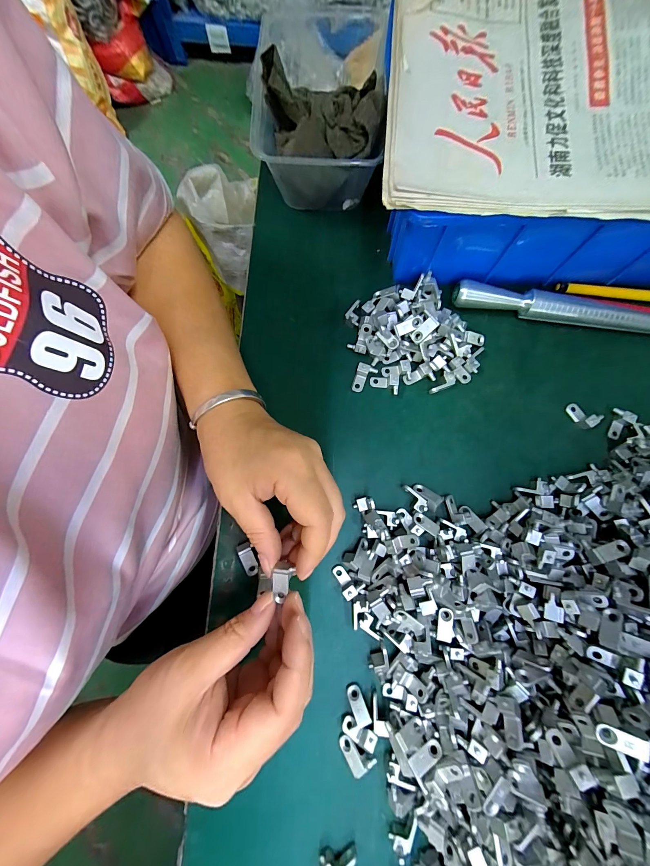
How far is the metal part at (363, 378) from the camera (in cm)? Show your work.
Edges: (366, 363), (357, 392)
Actual size: about 2.6 cm
Size in the image = sqrt((366 - 357)^2 + (392 - 363)^2) = 30 px
Focal length: about 310 px
Distance = focal length * actual size / size in the image = 310 * 2.6 / 30 = 26.9 cm
